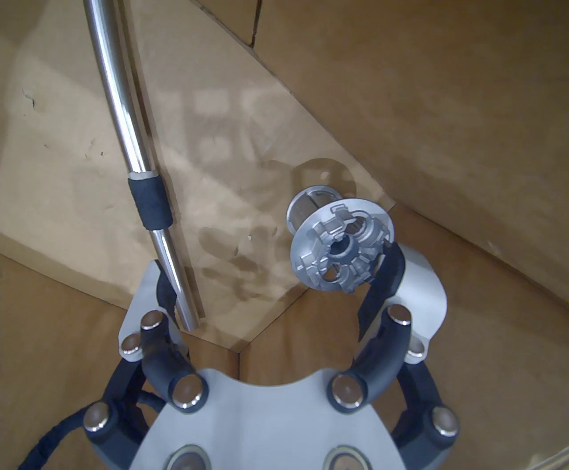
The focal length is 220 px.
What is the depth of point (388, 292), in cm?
8.2
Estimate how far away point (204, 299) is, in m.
0.192
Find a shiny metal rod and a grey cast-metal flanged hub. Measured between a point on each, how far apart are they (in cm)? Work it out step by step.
Shiny metal rod: pixel (107, 39), depth ≈ 8.7 cm
Grey cast-metal flanged hub: pixel (336, 249), depth ≈ 12.5 cm
Difference across the image ≈ 14.9 cm
Depth difference = 12.5 - 8.7 = 3.8 cm
Distance = sqrt(difference across the image^2 + depth difference^2) = sqrt(14.9^2 + 3.8^2) = 15.4 cm
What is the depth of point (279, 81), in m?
0.118
